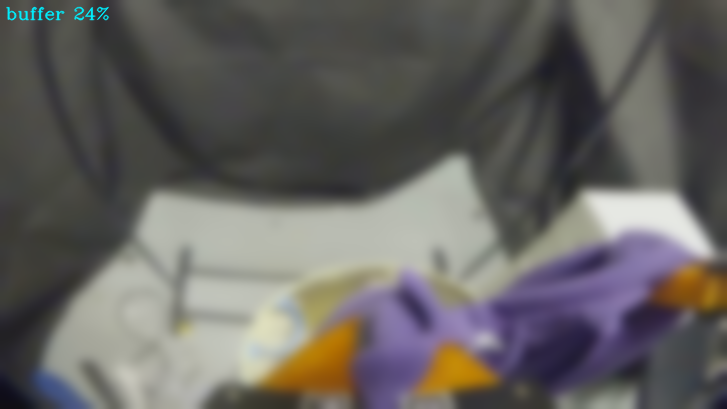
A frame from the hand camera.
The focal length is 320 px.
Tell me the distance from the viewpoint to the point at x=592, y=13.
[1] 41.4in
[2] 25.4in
2
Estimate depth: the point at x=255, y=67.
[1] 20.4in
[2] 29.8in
2
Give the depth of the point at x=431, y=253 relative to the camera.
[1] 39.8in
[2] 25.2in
1
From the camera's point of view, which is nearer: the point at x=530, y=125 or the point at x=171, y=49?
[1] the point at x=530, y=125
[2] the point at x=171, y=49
2
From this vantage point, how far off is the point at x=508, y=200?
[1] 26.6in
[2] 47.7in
2
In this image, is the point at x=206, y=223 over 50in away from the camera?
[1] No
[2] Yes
1
